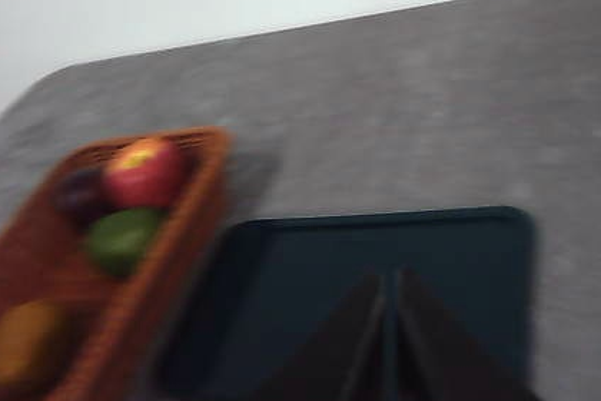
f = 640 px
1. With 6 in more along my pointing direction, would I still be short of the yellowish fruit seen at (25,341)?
Yes
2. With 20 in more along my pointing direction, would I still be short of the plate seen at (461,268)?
No
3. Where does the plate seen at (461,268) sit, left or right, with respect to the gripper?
Right
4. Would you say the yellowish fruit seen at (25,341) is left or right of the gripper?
Left
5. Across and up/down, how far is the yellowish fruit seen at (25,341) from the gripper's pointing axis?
Left by 10.1 in and down by 9.0 in
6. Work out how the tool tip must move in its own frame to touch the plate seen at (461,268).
Right by 2.1 in, down by 7.1 in and forward by 11.2 in
